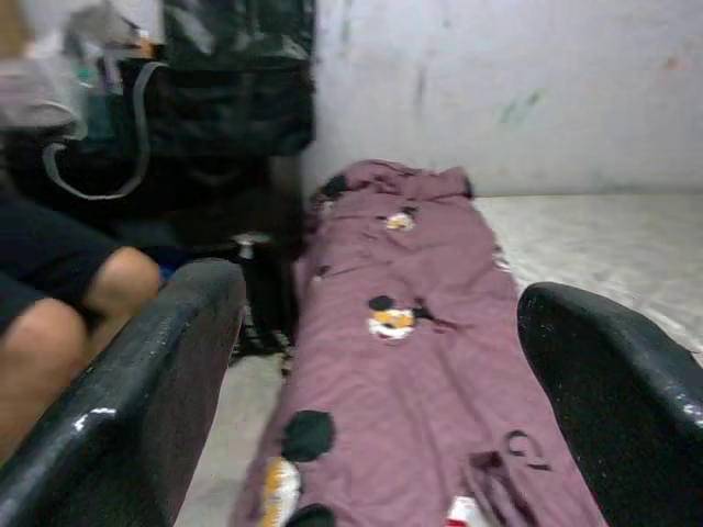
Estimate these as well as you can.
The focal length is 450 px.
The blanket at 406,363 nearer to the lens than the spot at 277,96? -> yes
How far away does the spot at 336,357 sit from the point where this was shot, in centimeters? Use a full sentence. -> The spot at 336,357 is at a depth of 72.2 cm.
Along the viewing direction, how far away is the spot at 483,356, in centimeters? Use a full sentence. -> Relative to the camera, the spot at 483,356 sits at a depth of 69.1 cm.
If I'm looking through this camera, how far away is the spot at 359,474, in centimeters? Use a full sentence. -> The spot at 359,474 sits 52.3 cm from the camera.
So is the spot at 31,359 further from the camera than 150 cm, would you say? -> no
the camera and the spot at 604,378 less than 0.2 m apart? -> yes
